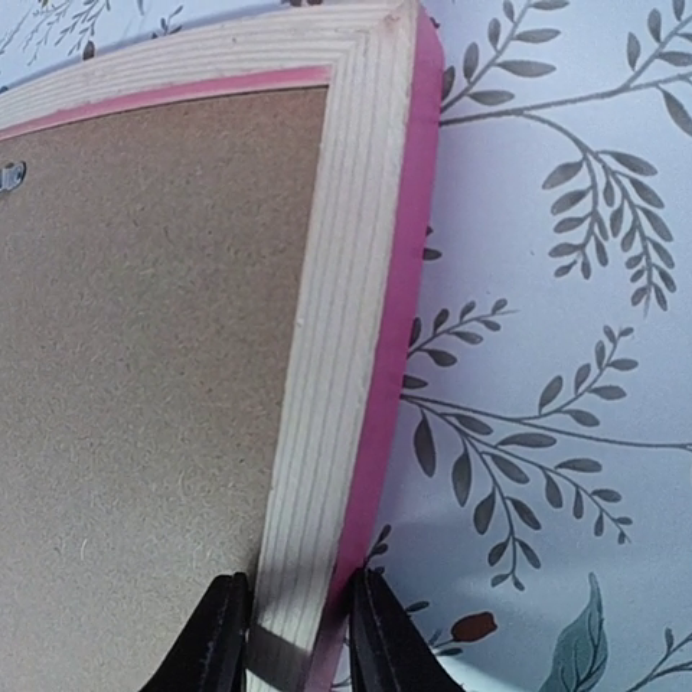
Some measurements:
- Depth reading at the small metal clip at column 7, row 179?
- 140 millimetres
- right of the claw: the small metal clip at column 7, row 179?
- no
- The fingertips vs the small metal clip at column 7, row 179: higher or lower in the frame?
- lower
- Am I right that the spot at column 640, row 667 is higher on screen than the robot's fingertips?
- no
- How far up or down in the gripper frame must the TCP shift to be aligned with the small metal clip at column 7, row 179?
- up 77 millimetres
